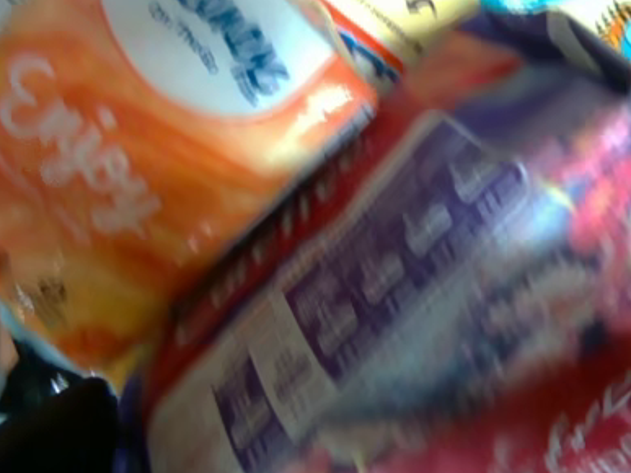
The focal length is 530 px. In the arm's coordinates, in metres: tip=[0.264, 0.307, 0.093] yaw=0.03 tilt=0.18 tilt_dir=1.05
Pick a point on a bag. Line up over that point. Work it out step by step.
Bag: at (429, 351)
Spot straight below the gripper: (374, 409)
Error right in the picture: about 0.007 m
Error up in the picture: about 0.023 m
Picture right, in the arm's axes = (cos(yaw), sin(yaw)) = (cos(0.03), sin(0.03)) = (1.000, 0.030)
Picture up, in the arm's axes = (-sin(yaw), cos(yaw)) = (-0.030, 1.000)
Move = error right * picture right + error up * picture up = 0.007 * (1.000, 0.030) + 0.023 * (-0.030, 1.000) = (0.006, 0.023) m
New position = tip + move = (0.264, 0.307) + (0.006, 0.023) = (0.270, 0.330) m
Distance to move = sqrt(0.006^2 + 0.023^2) = 0.024 m
Lined up before the move (within 0.02 m)? 0.024 >= 0.02, so no
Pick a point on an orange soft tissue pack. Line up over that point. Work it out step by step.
Orange soft tissue pack: at (157, 97)
Spot straight below the gripper: (374, 409)
Error right in the picture: about -0.033 m
Error up in the picture: about 0.055 m
Picture right, in the arm's axes = (cos(yaw), sin(yaw)) = (cos(0.03), sin(0.03)) = (1.000, 0.030)
Picture up, in the arm's axes = (-sin(yaw), cos(yaw)) = (-0.030, 1.000)
Move = error right * picture right + error up * picture up = -0.033 * (1.000, 0.030) + 0.055 * (-0.030, 1.000) = (-0.035, 0.054) m
New position = tip + move = (0.264, 0.307) + (-0.035, 0.054) = (0.229, 0.361) m
Distance to move = sqrt((-0.035)^2 + 0.054^2) = 0.064 m
Lined up before the move (within 0.02 m)? 0.064 >= 0.02, so no
